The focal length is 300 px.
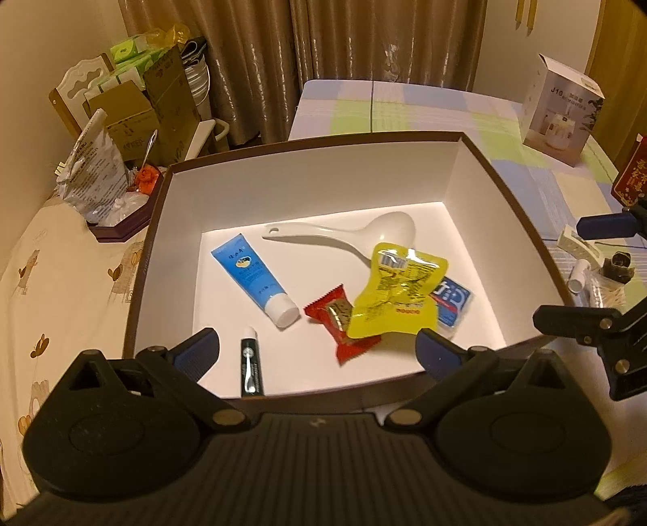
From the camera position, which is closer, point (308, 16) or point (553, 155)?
point (553, 155)

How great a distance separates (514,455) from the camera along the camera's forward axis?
4.0 cm

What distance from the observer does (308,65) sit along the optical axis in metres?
1.301

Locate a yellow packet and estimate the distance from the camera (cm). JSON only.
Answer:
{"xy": [394, 297], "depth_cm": 26.4}

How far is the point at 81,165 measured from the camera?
0.670m

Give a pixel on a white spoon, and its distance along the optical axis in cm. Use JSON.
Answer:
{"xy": [344, 235], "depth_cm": 35.0}

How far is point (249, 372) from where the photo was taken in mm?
269

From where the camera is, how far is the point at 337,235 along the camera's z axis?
13.78 inches

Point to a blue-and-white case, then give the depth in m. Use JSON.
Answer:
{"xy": [455, 304], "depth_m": 0.275}

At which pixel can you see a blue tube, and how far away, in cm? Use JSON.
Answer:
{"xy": [254, 281], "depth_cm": 31.6}

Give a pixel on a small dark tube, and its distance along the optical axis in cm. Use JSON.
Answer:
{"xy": [252, 368], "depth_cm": 27.2}

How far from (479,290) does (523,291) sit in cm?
7.5

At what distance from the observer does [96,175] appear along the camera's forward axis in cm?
74.1

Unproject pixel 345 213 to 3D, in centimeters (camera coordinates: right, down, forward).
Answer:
(3.6, -5.7, 38.8)

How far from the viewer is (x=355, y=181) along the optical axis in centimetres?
34.9

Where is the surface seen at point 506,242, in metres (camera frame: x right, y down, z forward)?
(0.191, -0.015, 0.262)

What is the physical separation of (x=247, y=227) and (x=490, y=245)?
298mm

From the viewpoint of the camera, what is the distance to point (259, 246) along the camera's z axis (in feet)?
1.209

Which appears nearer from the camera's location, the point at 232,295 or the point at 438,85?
the point at 232,295

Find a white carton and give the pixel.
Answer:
[562,117]

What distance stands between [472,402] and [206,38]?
5.576 feet

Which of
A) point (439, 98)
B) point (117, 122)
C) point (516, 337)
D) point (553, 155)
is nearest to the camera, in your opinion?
point (516, 337)

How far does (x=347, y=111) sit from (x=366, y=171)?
27.8 centimetres
